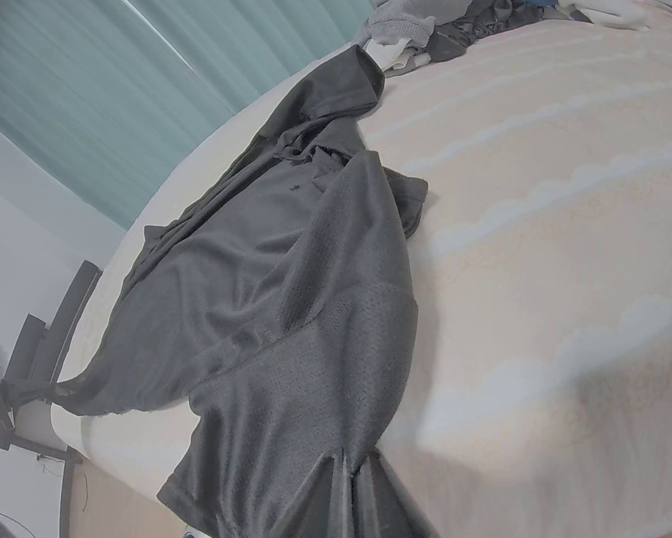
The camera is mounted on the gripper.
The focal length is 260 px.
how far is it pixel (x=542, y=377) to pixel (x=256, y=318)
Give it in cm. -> Best guess: 14.3cm.
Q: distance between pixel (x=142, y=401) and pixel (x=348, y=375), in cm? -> 21.2cm
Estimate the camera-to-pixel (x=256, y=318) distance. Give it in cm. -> Somewhere near 14.8cm.
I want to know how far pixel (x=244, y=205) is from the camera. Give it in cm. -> Pixel (x=244, y=205) sits about 29.6cm away.
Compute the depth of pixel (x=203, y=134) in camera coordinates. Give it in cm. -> Pixel (x=203, y=134) sits about 160.6cm away.
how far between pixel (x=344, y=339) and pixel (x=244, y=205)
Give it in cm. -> approx 24.4cm
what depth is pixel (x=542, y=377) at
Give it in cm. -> 7.1cm.
